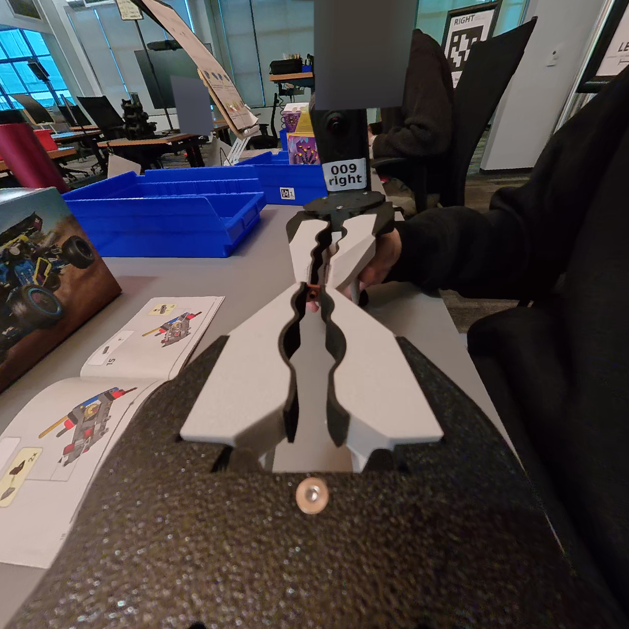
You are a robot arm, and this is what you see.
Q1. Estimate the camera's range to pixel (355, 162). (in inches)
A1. approx. 9.5 inches

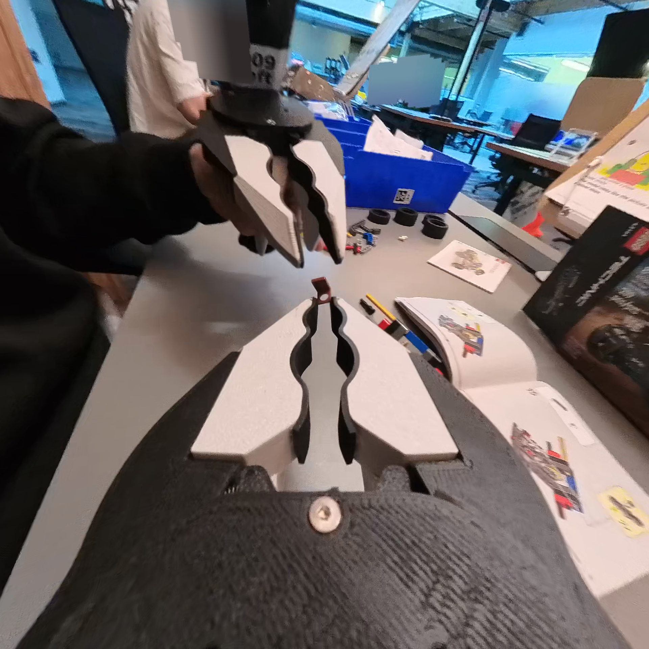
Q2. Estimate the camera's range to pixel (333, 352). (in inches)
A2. approx. 10.0 inches

